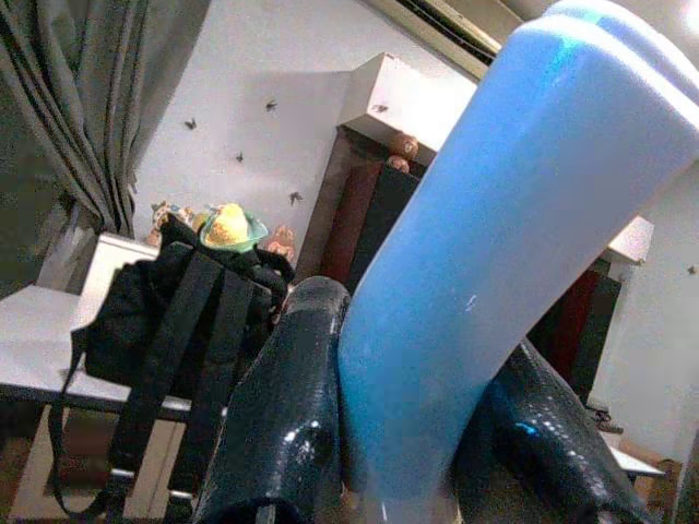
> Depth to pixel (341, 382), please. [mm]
Around 65mm.
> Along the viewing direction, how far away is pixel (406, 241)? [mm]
Around 62mm.
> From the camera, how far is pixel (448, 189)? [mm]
Around 59mm.
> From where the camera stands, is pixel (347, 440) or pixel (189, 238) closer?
Pixel (347, 440).
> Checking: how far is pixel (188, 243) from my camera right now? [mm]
Around 640mm.
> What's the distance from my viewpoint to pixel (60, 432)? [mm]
Around 578mm.
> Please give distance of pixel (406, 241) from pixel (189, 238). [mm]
Around 628mm.
